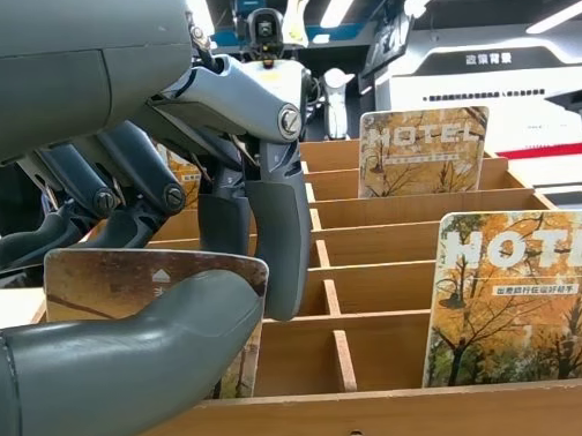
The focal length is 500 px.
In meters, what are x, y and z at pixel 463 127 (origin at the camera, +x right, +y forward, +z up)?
(0.074, 0.221, 0.039)

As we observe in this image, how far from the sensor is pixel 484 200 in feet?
0.74

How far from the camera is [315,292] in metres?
0.18

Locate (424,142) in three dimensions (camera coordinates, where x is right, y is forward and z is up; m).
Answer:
(0.057, 0.222, 0.033)

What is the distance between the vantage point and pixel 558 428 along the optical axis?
5.26 inches

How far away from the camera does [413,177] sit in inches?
8.97

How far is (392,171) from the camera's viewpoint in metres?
0.23

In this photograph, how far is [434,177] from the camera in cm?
22.9

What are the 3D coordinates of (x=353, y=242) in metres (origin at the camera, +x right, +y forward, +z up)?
(0.025, 0.202, -0.010)

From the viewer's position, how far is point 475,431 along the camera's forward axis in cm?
13.2

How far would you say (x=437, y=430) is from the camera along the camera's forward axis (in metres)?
0.13

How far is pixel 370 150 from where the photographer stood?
0.22 m
